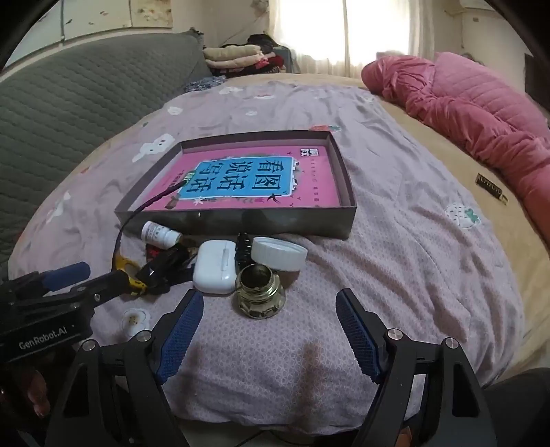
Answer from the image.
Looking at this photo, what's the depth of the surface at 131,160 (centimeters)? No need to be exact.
The depth is 42 centimeters.
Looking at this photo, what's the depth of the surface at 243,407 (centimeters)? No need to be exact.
The depth is 12 centimeters.
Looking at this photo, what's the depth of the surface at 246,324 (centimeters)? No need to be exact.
The depth is 16 centimeters.
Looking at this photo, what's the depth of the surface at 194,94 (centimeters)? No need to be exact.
The depth is 84 centimeters.
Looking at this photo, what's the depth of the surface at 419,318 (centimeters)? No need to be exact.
The depth is 15 centimeters.
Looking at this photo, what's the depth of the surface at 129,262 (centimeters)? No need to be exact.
The depth is 18 centimeters.
